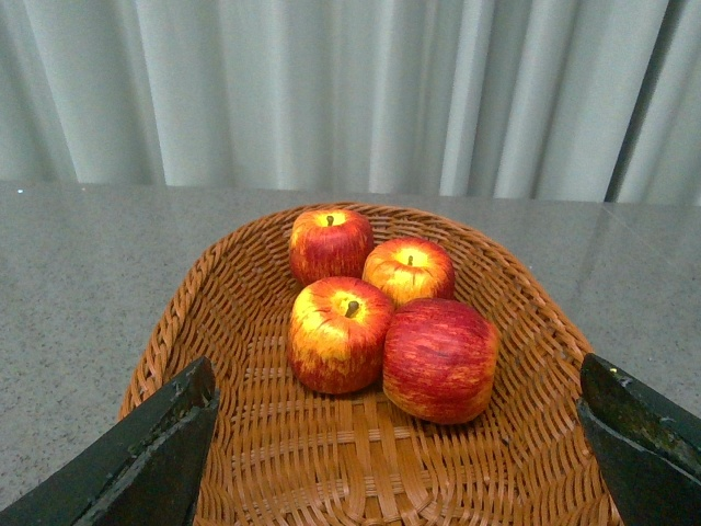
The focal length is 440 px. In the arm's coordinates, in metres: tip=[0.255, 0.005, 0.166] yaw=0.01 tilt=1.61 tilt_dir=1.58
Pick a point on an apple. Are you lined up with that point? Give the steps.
Apple: at (441, 347)
Going straight down, the gripper lands: below the image
Gap right in the image ≈ 0.040 m
Gap up in the image ≈ 0.100 m
Image right, in the arm's axes = (cos(yaw), sin(yaw)) = (cos(0.01), sin(0.01)) = (1.000, 0.010)
Image up, in the arm's axes = (-sin(yaw), cos(yaw)) = (-0.010, 1.000)
Move = gap right × image right + gap up × image up = 0.040 × (1.000, 0.010) + 0.100 × (-0.010, 1.000) = (0.039, 0.100) m
New position = tip + move = (0.255, 0.005) + (0.039, 0.100) = (0.294, 0.105) m
Distance to move = √(0.039² + 0.100²) = 0.107 m
Lined up (within 0.02 m)? 0.107 ≥ 0.02, so no
